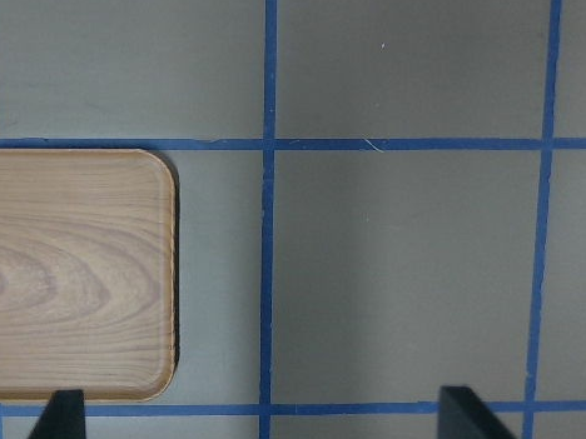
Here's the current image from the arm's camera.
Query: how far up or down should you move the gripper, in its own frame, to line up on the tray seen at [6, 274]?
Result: 0.052 m down
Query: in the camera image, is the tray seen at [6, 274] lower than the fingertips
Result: no
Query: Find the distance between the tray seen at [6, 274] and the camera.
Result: 0.509 m
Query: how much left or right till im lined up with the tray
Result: 0.195 m to the left
